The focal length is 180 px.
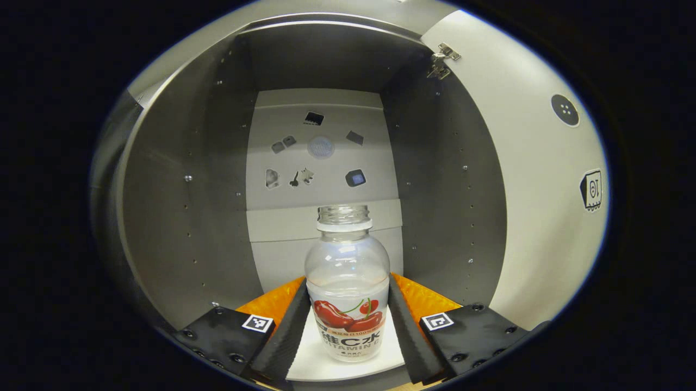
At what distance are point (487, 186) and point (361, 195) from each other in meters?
0.272

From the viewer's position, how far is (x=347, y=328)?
98 mm

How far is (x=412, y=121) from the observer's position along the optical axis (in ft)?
1.115

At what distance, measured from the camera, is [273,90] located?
1.234 feet

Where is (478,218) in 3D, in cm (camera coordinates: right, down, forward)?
(18.8, 3.3, 20.9)

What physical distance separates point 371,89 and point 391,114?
12.6 centimetres

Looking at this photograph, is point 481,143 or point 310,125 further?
point 310,125

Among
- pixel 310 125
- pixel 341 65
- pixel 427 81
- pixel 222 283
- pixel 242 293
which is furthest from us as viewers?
pixel 310 125

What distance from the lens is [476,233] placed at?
0.211 m

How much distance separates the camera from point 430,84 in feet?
0.828

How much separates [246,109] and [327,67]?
0.220m

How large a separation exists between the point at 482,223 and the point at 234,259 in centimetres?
39.4

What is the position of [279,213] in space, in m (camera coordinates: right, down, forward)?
(-0.151, 0.037, 0.348)

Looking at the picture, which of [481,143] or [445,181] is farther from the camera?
[445,181]

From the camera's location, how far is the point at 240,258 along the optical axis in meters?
0.253

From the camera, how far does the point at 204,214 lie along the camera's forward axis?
162mm

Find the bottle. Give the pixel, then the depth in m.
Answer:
(348, 288), 0.098 m

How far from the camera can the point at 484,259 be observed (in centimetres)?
18.8
